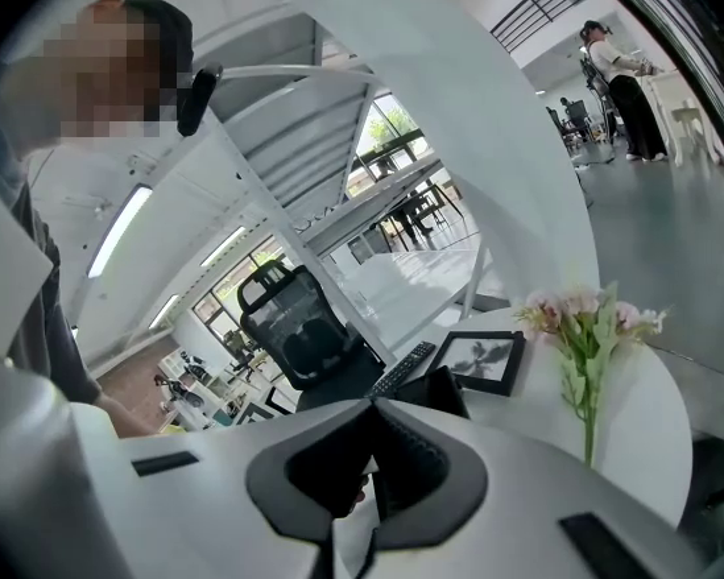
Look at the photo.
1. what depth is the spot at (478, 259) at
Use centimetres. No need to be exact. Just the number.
60
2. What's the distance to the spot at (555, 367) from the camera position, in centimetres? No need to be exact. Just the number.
19
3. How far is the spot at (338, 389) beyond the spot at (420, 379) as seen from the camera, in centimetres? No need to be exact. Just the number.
67
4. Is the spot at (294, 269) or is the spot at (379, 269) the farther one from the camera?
spot at (379, 269)
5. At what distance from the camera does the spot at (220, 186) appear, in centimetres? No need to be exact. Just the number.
267
